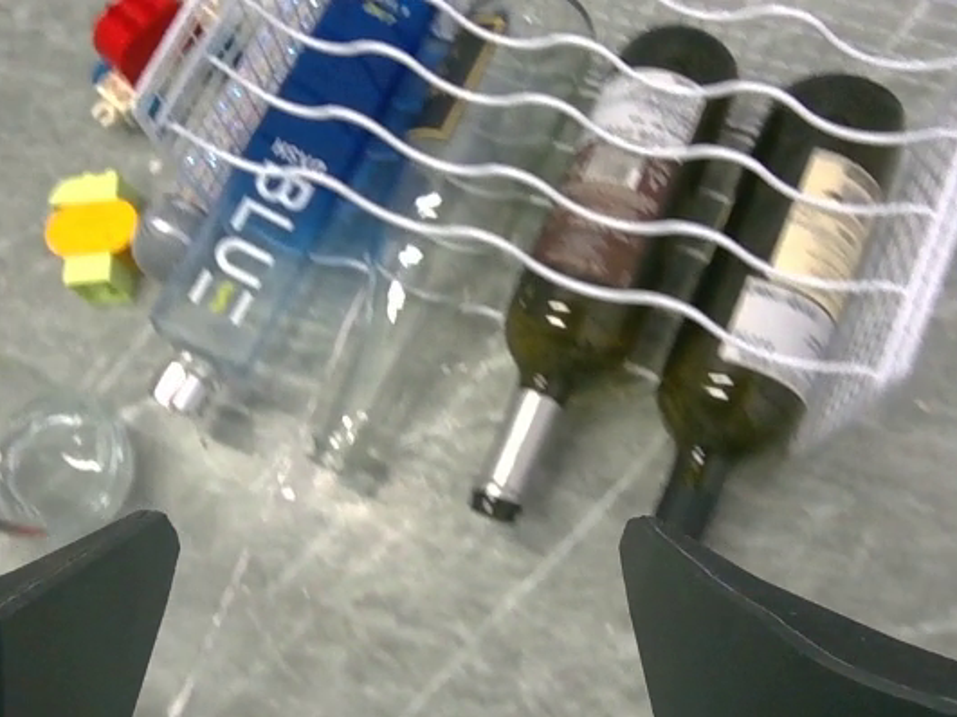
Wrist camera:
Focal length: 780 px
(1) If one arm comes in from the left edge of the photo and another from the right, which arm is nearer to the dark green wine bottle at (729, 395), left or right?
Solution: right
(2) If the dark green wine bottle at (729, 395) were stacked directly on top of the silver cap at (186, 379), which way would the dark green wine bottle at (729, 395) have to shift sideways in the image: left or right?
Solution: left
